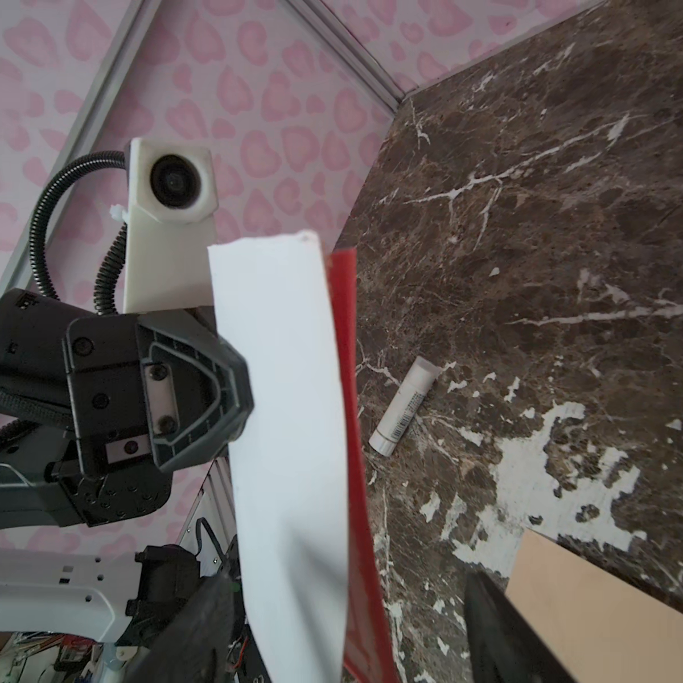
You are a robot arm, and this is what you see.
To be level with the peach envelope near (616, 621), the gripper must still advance 6 centimetres.
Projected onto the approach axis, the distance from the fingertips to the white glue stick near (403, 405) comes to 24 centimetres.
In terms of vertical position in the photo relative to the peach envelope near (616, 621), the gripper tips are further up.
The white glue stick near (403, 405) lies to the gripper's right.
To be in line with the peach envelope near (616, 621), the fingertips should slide 15 centimetres to the right.
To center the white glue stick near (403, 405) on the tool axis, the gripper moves 6 centimetres to the right and 13 centimetres down.
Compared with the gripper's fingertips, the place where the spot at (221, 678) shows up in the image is lower.
